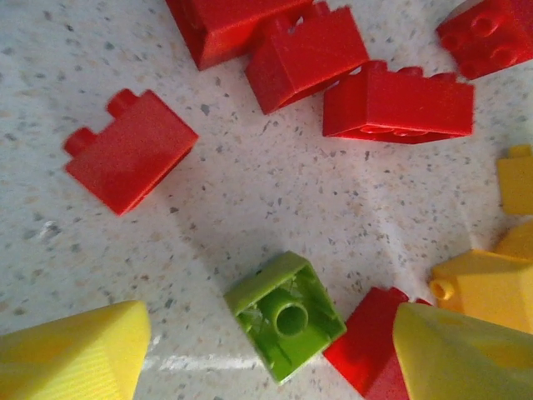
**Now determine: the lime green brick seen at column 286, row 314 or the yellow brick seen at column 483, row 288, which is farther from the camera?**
The yellow brick is farther.

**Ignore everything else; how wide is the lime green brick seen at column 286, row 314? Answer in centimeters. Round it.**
3 cm, roughly.

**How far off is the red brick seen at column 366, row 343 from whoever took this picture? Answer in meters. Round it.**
Approximately 0.13 m.

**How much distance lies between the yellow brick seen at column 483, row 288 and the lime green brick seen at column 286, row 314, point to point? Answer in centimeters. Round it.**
Somewhere around 9 cm.

